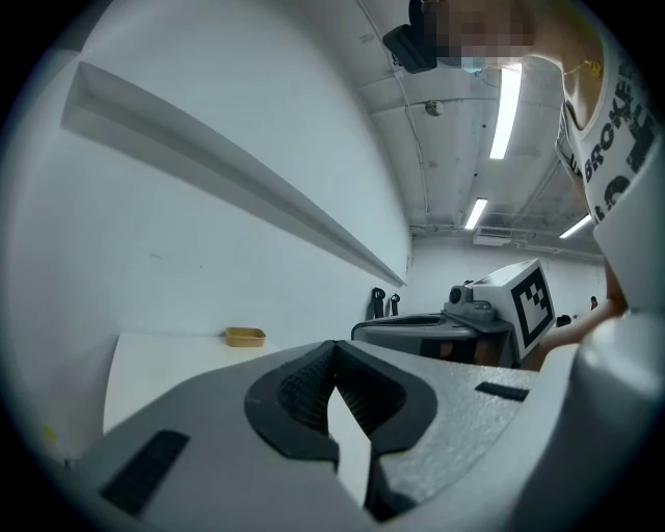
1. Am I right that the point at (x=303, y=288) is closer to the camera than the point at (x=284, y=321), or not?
No.
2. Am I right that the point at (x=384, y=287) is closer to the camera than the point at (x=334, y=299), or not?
No.
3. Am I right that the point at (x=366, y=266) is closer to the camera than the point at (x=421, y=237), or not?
Yes.
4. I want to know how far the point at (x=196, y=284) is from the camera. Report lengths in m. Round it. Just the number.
0.5
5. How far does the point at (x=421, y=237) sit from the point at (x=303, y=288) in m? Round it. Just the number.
5.0
